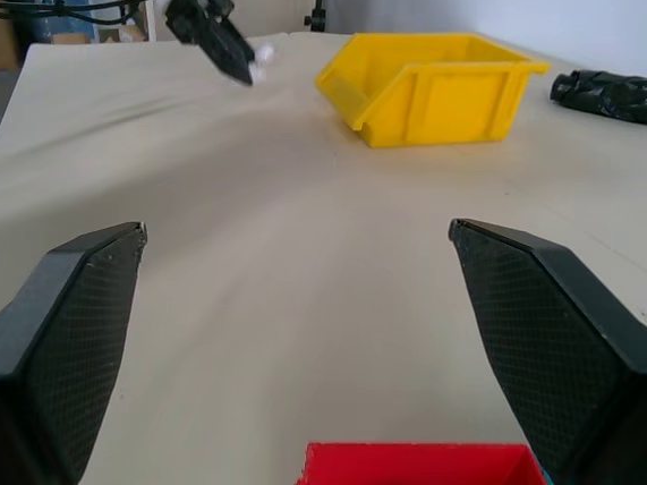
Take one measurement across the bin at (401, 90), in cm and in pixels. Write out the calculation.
True span ≈ 18.9 cm
Opposite edges: (321, 90), (524, 90)
Span in the image = 524 - 321 = 203 px
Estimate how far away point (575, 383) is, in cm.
6.2
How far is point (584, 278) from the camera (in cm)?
6.8
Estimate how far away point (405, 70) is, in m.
0.36
